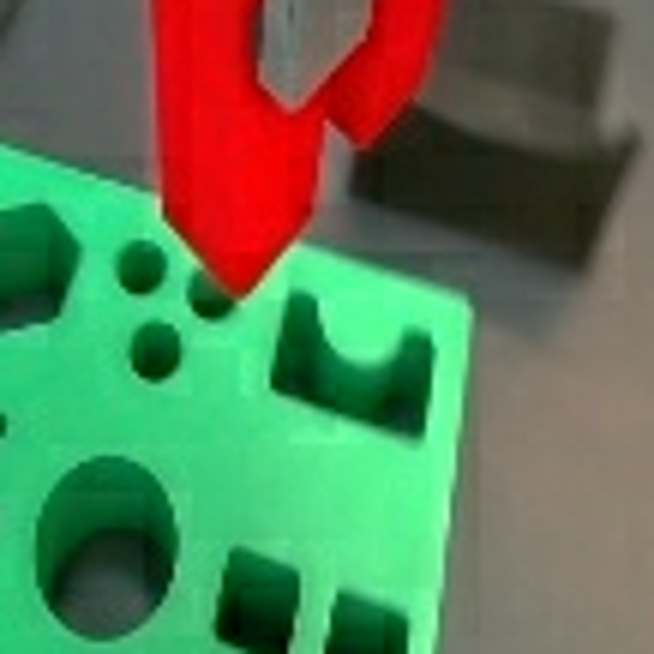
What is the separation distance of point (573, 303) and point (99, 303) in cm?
22.8

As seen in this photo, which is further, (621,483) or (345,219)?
(345,219)

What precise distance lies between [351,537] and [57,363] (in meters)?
0.12

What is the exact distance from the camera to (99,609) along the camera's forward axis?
38.2 centimetres

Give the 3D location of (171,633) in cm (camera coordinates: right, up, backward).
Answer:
(-5.5, -7.9, -33.5)

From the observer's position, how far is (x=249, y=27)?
0.444 feet

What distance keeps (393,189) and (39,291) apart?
0.583 feet

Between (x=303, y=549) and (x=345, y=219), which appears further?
(x=345, y=219)

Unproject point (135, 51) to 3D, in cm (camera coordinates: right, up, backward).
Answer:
(-10.7, 11.6, -51.1)

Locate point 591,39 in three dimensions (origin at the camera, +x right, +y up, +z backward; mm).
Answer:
(137, 114, -509)

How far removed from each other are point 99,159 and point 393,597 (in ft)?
0.76

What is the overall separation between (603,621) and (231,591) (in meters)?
0.15

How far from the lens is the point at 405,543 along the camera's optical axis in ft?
1.18

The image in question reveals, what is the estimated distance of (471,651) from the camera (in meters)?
0.40

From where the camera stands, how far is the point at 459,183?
1.513 ft

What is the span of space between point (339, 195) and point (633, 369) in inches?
5.85

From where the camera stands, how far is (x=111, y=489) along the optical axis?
37.3cm

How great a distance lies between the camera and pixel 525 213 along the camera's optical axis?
46.4 centimetres

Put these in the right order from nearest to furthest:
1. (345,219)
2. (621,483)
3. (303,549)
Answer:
(303,549)
(621,483)
(345,219)

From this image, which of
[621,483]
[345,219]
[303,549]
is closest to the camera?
[303,549]

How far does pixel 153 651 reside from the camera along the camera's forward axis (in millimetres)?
332

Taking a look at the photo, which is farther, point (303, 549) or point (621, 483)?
point (621, 483)

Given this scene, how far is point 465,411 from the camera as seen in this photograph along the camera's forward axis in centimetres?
44.3
